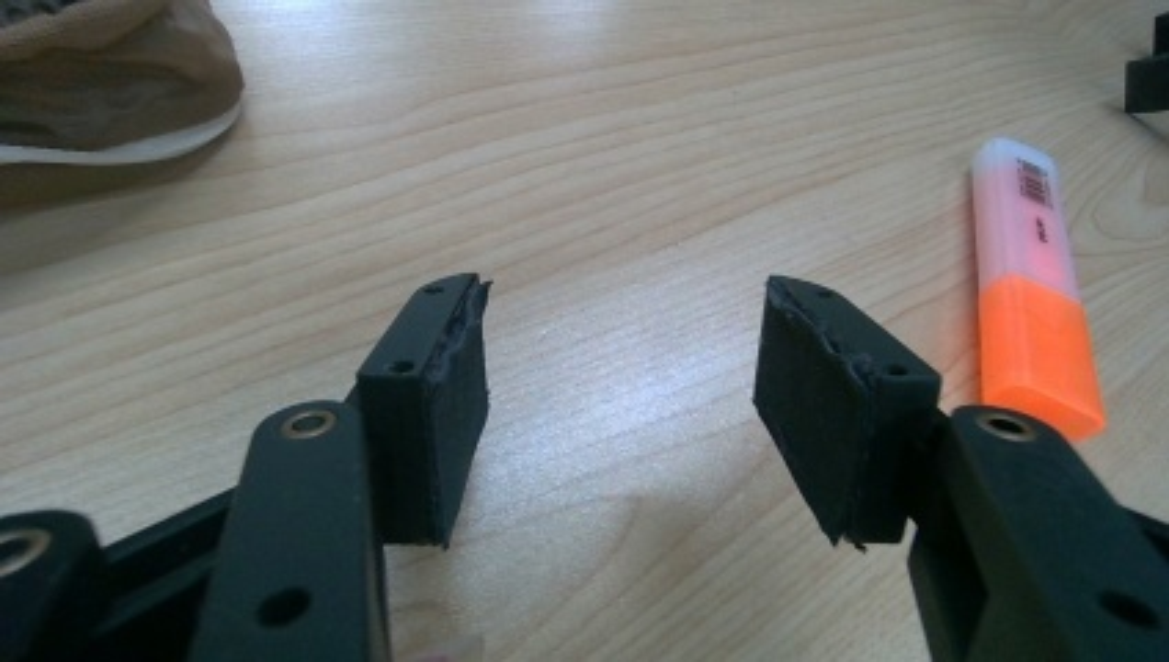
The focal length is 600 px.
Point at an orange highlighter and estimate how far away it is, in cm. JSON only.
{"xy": [1040, 382], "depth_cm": 13.9}
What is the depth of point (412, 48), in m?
0.190
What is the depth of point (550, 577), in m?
0.108
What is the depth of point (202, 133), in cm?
13.6
